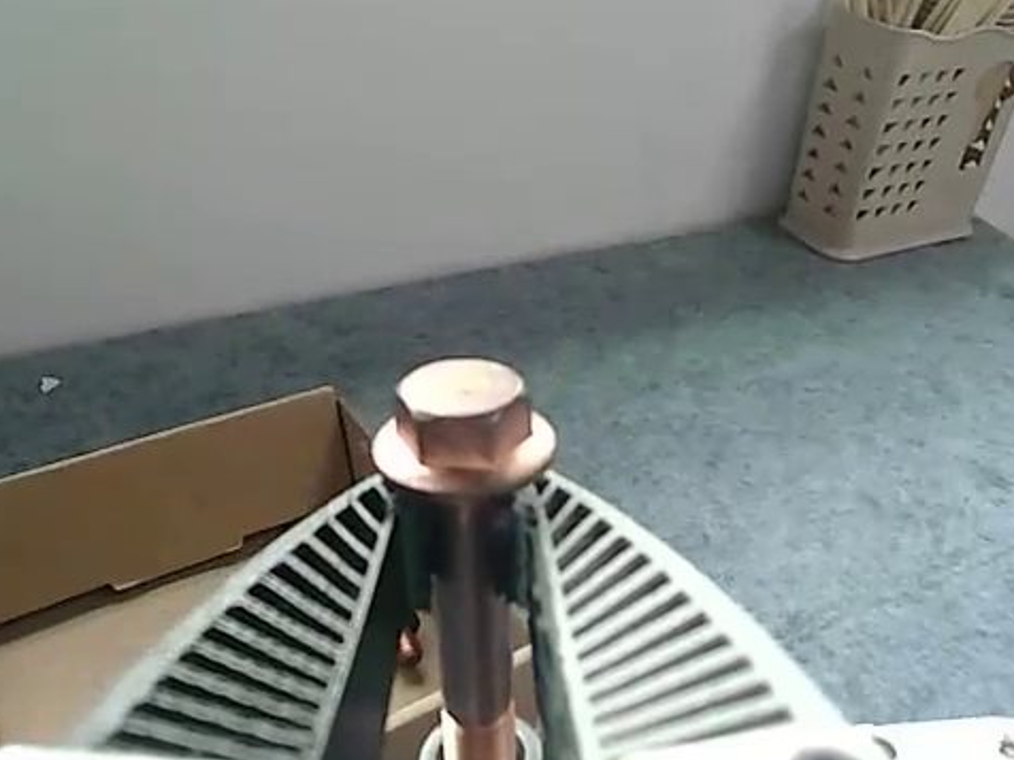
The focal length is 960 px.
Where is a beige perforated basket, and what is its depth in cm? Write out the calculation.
Location: (912, 107)
Edge pixels: (883, 254), (935, 36)
Size in the image = sqrt((935 - 883)^2 + (254 - 36)^2) = 224 px
Physical size ≈ 15.3 cm
Distance = focal length * physical size / size in the image = 960 * 15.3 / 224 = 65.6 cm
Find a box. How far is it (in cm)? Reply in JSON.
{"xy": [64, 565], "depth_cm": 34.3}
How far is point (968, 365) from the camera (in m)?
0.57
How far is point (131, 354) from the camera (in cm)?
49.1
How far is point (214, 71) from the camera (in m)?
0.46
